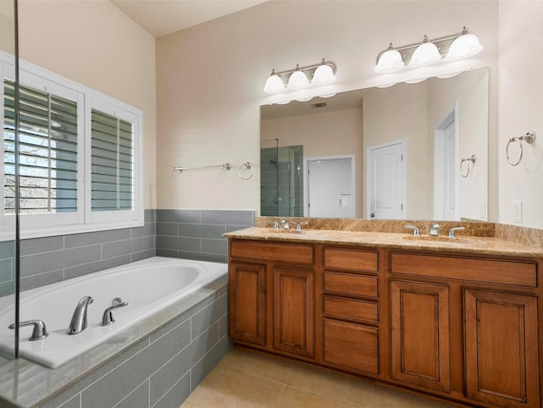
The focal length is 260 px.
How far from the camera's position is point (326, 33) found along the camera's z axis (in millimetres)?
2121

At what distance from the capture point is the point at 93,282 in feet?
6.29

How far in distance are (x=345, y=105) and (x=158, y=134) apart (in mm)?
1917

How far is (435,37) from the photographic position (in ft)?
6.06

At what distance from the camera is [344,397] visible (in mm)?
1528

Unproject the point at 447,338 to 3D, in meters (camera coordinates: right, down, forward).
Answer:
(0.91, 0.70, 1.39)

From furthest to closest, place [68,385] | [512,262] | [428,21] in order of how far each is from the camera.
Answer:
[428,21]
[512,262]
[68,385]

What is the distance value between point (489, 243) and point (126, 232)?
2.74 metres

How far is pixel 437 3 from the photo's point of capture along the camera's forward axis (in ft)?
6.01

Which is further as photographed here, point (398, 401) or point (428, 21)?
point (428, 21)

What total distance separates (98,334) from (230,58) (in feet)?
7.85

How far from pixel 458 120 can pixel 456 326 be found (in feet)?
4.33

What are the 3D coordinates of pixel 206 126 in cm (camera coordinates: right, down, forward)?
(-65, -77, 253)

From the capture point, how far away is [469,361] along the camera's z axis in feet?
4.42

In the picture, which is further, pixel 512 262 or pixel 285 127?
pixel 285 127

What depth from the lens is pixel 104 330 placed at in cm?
112

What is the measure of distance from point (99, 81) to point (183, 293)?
6.28ft

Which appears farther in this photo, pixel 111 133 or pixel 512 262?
pixel 111 133

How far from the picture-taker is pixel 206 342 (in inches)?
64.5

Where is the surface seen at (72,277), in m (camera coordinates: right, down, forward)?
(-1.54, 0.57, 1.92)

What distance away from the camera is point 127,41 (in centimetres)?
240

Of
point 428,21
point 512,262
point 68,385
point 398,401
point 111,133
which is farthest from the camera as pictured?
point 111,133

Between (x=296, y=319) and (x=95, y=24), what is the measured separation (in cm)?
282
